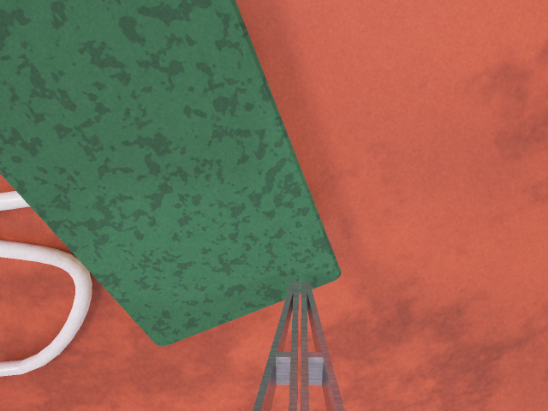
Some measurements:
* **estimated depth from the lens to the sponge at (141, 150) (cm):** 9.6
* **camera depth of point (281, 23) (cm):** 10.9
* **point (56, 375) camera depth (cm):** 17.2
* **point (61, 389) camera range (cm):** 17.7
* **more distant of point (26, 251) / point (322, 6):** point (26, 251)
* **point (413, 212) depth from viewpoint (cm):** 15.0
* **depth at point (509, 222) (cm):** 15.8
